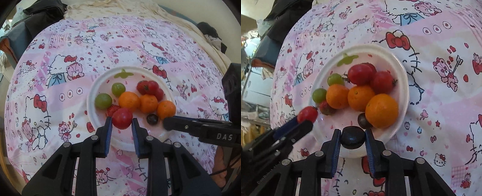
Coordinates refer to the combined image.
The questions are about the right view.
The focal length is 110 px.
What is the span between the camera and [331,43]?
0.267 metres

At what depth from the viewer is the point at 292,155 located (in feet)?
0.756

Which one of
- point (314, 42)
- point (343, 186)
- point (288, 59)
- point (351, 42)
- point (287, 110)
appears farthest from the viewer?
point (288, 59)

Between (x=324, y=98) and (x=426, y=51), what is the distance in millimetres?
196

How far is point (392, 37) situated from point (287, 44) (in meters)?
0.443

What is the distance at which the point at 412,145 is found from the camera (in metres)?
0.124

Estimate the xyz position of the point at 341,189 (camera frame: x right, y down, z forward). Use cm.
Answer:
(-3.0, 15.0, 13.9)

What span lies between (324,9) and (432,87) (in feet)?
2.038

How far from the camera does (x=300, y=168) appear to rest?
5.8cm

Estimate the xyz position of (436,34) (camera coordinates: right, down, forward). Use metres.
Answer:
(0.120, -0.102, 0.128)

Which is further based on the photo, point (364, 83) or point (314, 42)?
point (314, 42)

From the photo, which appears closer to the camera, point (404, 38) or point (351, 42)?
point (404, 38)

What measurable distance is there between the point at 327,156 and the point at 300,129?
0.266ft

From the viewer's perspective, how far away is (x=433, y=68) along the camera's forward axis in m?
0.130

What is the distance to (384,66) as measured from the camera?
0.575 feet

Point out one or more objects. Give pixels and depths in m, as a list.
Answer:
- dark grape [352, 138]: 0.107 m
- white plate [402, 77]: 0.142 m

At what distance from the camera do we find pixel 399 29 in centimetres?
15.9

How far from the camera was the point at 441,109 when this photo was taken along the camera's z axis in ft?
0.369
